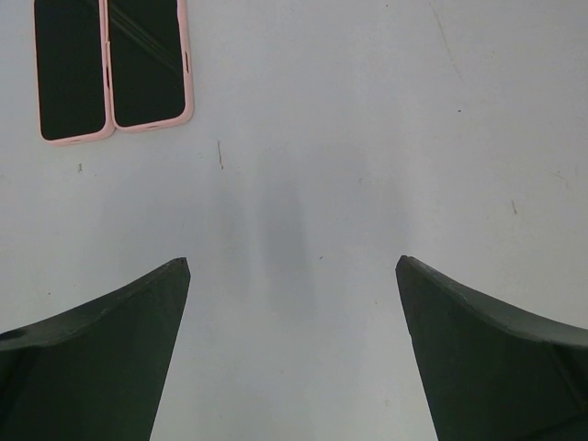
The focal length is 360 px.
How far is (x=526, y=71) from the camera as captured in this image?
27.5cm

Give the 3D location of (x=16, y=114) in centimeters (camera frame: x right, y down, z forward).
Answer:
(-27.4, -10.7, 34.7)

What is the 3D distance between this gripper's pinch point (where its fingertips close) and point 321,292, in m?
0.149

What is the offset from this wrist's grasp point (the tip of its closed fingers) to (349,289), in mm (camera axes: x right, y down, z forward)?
(44, 36, 139)

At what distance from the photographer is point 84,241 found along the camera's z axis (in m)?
0.329

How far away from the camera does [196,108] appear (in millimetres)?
318

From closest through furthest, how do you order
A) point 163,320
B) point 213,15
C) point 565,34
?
point 163,320, point 565,34, point 213,15

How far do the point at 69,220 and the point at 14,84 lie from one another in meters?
0.150

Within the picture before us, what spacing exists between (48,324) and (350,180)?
0.783 feet

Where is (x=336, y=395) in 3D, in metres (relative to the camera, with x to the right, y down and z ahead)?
(0.032, 0.138, 0.286)

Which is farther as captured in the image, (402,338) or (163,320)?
(402,338)

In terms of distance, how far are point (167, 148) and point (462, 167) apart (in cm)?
25.0

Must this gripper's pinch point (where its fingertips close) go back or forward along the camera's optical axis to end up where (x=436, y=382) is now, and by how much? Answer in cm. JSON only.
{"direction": "back", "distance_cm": 3.6}

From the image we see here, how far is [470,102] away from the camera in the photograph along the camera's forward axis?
281mm

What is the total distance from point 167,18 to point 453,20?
0.245 metres

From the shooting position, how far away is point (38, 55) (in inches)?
13.36

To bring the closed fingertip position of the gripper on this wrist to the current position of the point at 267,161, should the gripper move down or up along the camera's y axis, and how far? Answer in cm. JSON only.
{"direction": "up", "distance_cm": 7.0}

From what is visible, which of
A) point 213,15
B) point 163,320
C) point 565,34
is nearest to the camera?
point 163,320

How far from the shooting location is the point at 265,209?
0.303 metres

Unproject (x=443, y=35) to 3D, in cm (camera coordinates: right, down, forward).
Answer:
(11.8, -15.2, 28.7)

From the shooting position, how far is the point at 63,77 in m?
0.333

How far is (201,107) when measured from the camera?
0.317 metres

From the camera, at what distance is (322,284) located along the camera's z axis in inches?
11.50

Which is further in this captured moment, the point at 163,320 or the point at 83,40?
the point at 83,40

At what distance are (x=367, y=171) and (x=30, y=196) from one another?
316 mm

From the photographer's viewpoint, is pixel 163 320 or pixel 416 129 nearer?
pixel 163 320

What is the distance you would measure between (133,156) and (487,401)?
12.84 inches
